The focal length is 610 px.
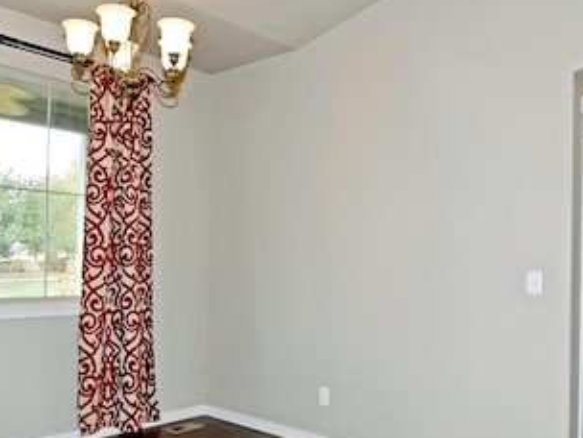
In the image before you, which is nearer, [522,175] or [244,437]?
[522,175]

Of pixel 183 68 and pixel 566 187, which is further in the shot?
pixel 566 187

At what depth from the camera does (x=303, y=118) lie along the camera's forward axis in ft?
15.0

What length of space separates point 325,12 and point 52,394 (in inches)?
124

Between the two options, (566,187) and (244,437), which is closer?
(566,187)

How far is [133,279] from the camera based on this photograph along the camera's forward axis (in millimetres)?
4193

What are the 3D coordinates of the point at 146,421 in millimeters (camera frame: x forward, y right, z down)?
(4256, -1045, 1457)

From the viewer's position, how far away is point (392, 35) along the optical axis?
4123mm

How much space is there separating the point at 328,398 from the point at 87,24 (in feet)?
9.40

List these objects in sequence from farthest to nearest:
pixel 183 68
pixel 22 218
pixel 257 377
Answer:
pixel 257 377
pixel 22 218
pixel 183 68

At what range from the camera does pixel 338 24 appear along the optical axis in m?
4.38

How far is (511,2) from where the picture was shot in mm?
3642

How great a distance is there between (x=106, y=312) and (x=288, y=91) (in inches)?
82.1

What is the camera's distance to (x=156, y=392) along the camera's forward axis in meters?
4.50

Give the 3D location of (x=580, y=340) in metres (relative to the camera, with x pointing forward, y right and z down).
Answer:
(3.35, 1.54, 0.66)

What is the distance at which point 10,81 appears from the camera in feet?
12.9

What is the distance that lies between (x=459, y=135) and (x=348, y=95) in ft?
2.92

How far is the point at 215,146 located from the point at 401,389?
249 cm

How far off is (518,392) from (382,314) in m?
0.96

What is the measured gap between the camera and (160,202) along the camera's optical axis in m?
4.73

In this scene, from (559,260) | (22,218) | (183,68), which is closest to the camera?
(183,68)

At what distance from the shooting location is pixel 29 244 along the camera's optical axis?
397cm

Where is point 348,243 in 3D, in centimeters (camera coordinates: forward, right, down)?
(421, 38, 17)
